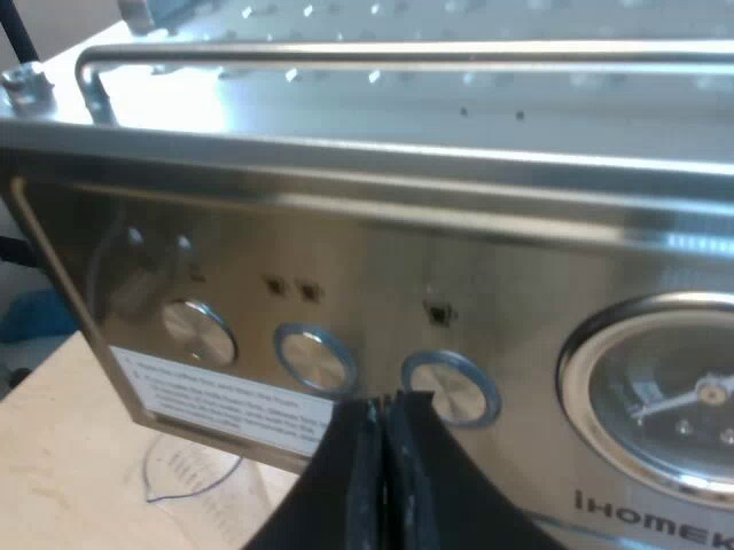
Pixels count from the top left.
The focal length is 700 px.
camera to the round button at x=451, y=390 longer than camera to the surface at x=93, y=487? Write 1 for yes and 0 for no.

0

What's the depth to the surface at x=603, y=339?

It's about 109 millimeters away.

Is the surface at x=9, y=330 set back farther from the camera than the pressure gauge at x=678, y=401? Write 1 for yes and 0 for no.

1

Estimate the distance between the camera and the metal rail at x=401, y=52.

117 millimeters from the camera.

